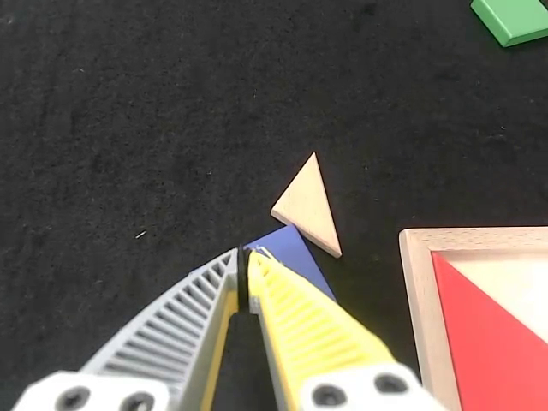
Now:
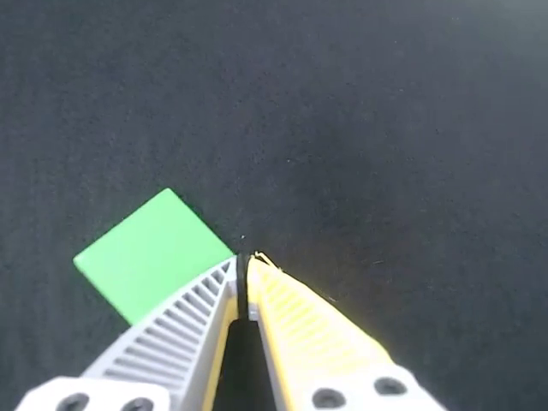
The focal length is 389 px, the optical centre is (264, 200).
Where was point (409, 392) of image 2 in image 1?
on the gripper
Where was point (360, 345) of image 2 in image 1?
on the gripper
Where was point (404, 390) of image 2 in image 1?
on the gripper
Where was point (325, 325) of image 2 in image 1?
on the gripper
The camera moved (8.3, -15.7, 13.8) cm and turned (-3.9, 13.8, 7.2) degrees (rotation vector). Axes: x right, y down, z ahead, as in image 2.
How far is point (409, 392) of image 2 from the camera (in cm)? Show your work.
Match in image 1: it moves with the camera, so can't triangulate
Estimated depth ≈ 7.2 cm
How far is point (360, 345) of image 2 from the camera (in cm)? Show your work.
Match in image 1: it moves with the camera, so can't triangulate
Estimated depth ≈ 8.7 cm
